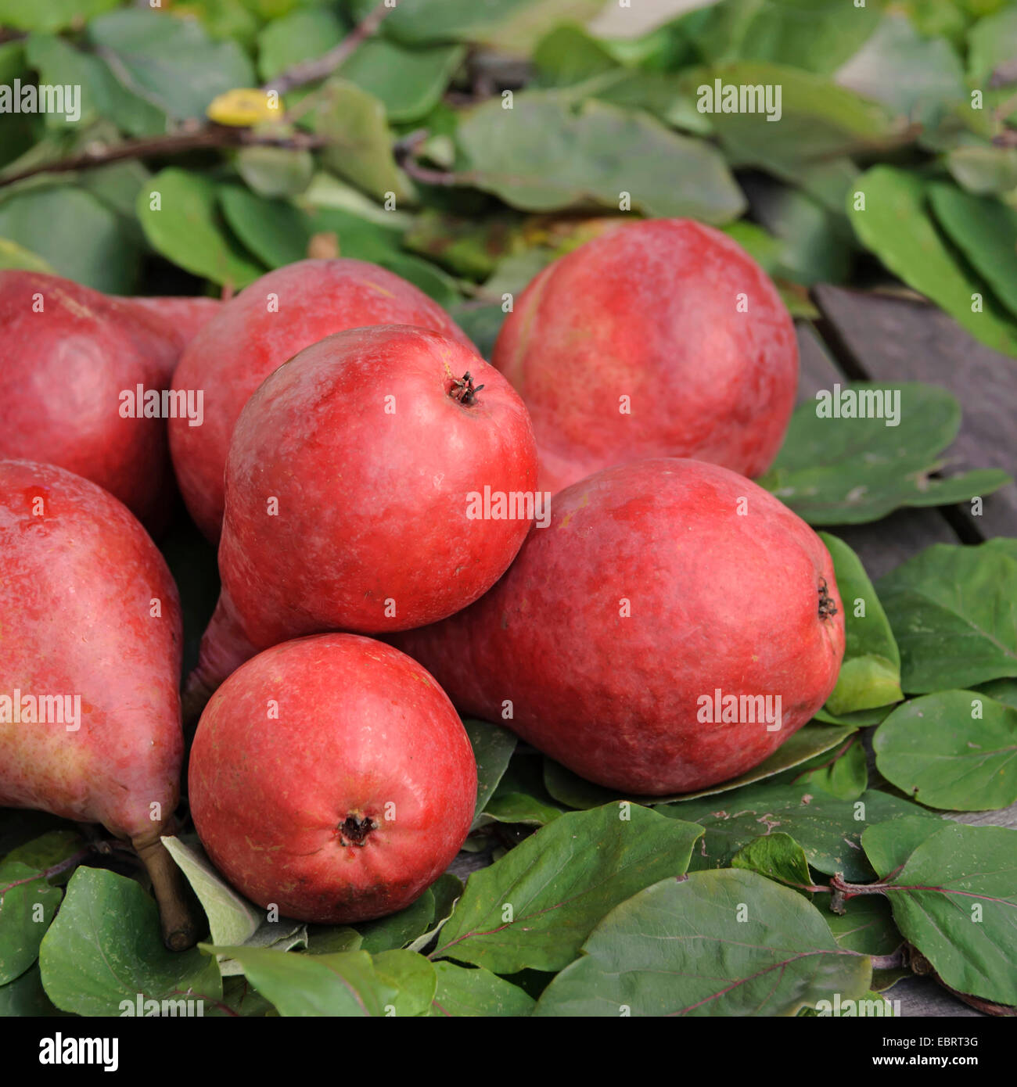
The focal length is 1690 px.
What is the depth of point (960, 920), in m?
0.356
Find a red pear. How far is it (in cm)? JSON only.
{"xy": [652, 629], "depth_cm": 36.9}
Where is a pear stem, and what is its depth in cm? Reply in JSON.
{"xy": [170, 896], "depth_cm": 36.1}
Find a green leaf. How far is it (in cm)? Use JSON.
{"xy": [708, 953], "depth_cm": 34.6}
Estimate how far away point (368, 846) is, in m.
0.344
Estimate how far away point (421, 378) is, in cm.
35.1
